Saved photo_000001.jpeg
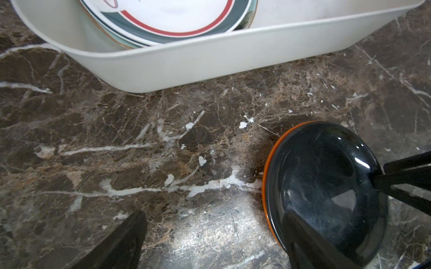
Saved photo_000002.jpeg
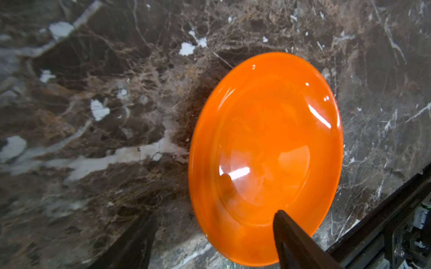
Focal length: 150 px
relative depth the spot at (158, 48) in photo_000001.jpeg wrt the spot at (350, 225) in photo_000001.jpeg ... -8 centimetres
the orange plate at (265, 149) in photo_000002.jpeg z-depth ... 13 centimetres
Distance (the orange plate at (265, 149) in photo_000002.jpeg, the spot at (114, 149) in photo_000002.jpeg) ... 11 centimetres
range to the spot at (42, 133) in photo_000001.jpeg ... 15 centimetres
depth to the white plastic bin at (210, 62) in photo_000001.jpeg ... 13 centimetres
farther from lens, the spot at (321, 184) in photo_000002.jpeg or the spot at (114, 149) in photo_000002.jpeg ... the spot at (321, 184) in photo_000002.jpeg
